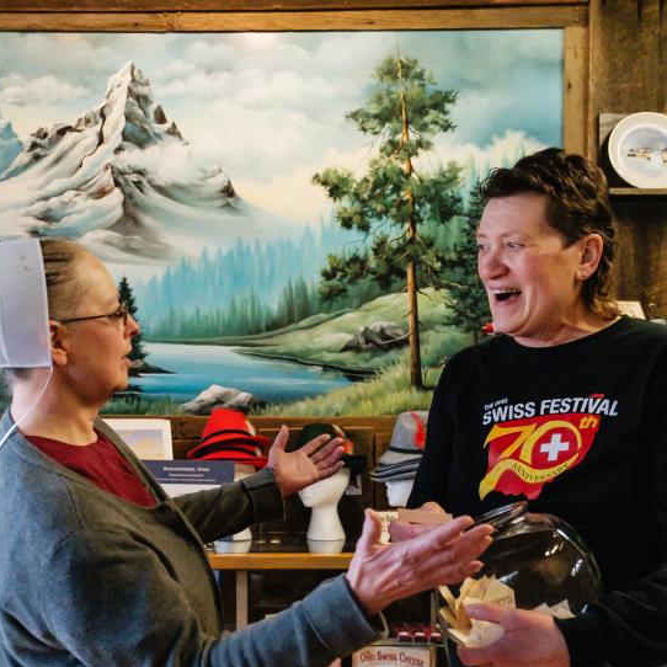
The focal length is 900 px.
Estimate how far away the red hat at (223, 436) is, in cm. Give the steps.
Edges: (187, 453), (266, 452)
True span ≈ 25.7 cm
Span in the image = √((266 − 187)² + (453 − 452)²) = 79 px
Distance = focal length × true span ÷ span in the image = 900 × 25.7 ÷ 79 = 292.8 cm
